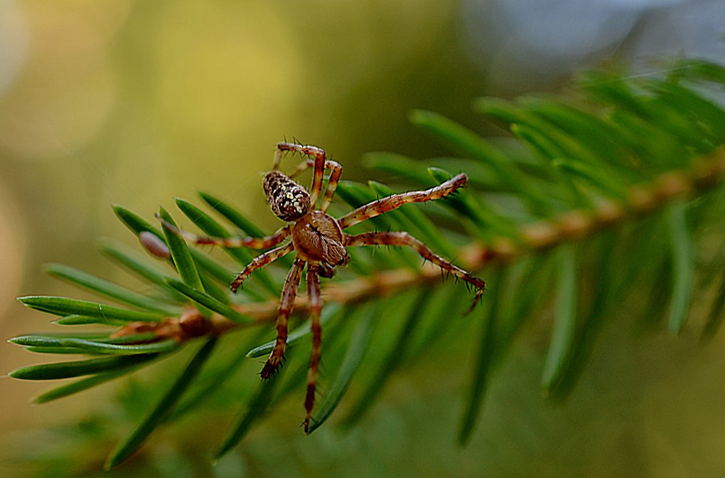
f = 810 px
**Question:** Tell me the distance from the viewpoint to the spider at pixel 320,245.
A. 3 centimetres B. 6 centimetres C. 2 centimetres
**Answer:** B

**Question:** I'm about to grab the spider at pixel 320,245. How wide is it?
A. 2 centimetres B. 1 centimetre
**Answer:** A

